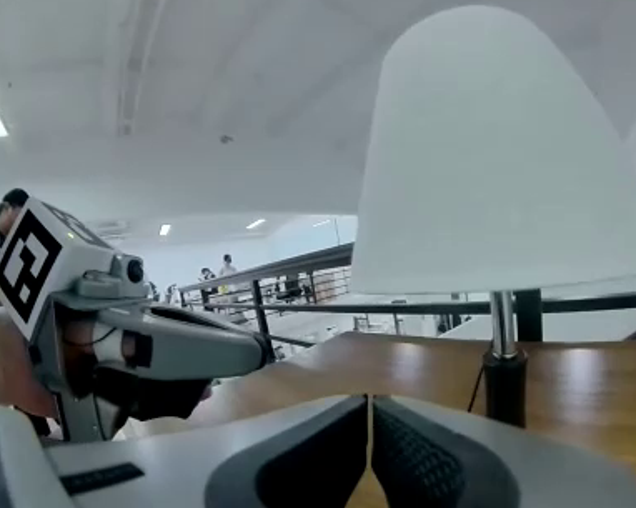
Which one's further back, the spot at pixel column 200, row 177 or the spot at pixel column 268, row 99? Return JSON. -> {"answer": "spot at pixel column 200, row 177"}
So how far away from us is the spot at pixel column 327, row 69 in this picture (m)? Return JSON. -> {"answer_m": 3.22}
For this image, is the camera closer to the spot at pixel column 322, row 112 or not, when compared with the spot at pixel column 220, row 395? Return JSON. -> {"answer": false}
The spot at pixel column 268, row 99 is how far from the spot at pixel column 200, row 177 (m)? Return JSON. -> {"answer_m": 1.79}
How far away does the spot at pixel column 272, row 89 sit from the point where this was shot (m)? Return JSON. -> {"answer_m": 3.51}
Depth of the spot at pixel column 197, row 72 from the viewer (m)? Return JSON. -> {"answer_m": 2.95}
